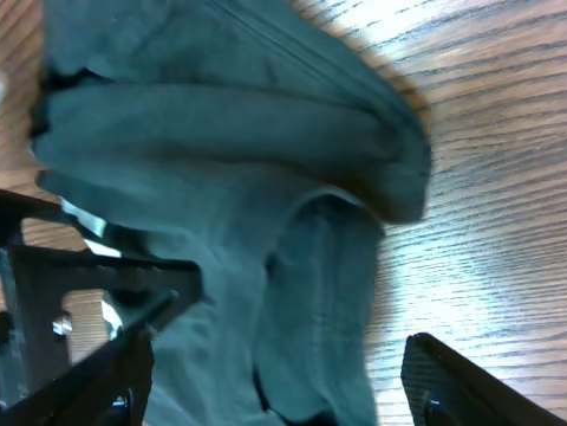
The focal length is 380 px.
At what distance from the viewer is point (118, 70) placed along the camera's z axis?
0.653 feet

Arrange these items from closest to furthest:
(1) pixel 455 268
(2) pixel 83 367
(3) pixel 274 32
(2) pixel 83 367 → (3) pixel 274 32 → (1) pixel 455 268

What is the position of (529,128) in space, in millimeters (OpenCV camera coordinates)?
(99, -34, 154)

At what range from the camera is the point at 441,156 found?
170 millimetres

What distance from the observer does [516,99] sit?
15.2 cm

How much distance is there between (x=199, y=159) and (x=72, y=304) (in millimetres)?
201

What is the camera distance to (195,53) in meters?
0.18

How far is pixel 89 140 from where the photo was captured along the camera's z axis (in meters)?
0.21

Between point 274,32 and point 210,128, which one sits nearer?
point 274,32

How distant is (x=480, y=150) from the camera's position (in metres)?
0.16

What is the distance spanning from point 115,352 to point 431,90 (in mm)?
150

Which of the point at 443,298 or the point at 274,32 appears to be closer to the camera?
the point at 274,32

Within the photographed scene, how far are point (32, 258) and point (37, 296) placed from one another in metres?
0.01

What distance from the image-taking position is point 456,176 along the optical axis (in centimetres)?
17.1

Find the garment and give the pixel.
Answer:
(258, 201)

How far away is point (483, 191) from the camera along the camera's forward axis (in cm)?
17.0

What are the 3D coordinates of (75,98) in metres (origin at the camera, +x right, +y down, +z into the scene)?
(-0.117, -0.064, 0.211)

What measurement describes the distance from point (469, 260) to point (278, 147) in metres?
0.11
